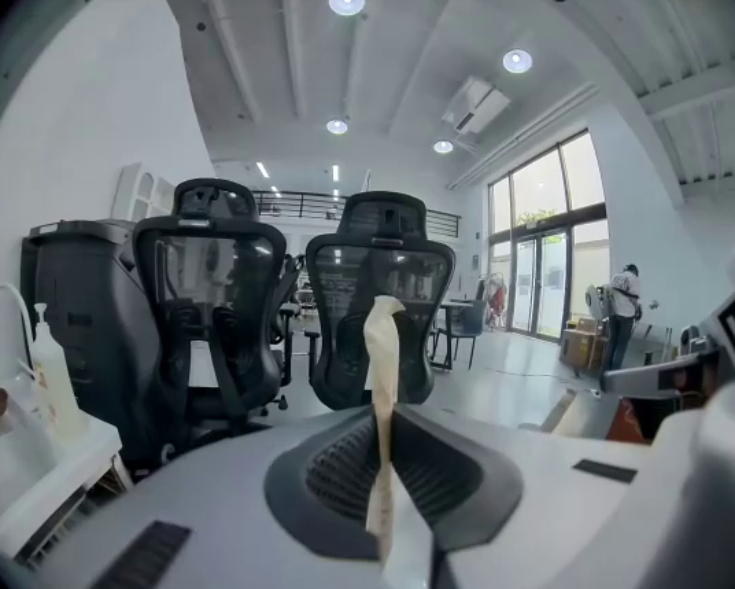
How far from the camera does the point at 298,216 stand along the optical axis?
565.9 cm

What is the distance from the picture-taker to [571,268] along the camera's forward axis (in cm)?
298.5

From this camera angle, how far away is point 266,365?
69.8cm

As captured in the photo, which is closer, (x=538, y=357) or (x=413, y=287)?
(x=413, y=287)

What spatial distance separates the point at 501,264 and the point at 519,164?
8.774 feet

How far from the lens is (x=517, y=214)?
430.0 cm

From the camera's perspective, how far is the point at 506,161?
4124 millimetres

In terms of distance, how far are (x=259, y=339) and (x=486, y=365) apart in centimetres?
258.0

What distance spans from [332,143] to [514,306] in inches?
253.57

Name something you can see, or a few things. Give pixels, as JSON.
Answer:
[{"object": "pale beige toothbrush", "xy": [383, 361]}]

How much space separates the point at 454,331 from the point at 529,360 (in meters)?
1.527

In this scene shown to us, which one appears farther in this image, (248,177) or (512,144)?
(248,177)

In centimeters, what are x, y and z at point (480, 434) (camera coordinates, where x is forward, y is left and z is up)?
(6.2, -4.2, -5.2)

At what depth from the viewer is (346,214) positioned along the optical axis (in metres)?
0.698

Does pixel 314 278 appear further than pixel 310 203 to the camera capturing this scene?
No

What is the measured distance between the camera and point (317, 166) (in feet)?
17.452

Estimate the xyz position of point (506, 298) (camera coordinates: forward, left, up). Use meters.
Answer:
(4.518, -3.452, -0.079)

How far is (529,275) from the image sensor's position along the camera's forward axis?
156.18 inches
